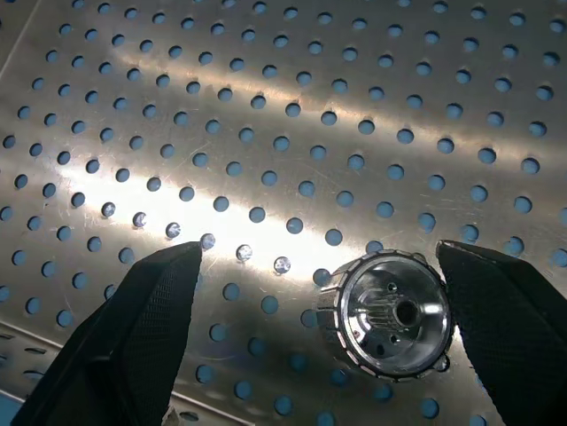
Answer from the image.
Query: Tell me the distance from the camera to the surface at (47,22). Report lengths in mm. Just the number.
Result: 184
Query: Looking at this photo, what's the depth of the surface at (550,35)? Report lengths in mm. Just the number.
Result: 159
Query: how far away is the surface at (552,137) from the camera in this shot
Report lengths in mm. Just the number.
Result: 147
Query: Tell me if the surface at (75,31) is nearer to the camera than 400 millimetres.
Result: yes
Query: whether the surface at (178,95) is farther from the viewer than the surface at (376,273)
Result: yes
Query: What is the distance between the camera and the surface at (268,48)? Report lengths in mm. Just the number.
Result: 172
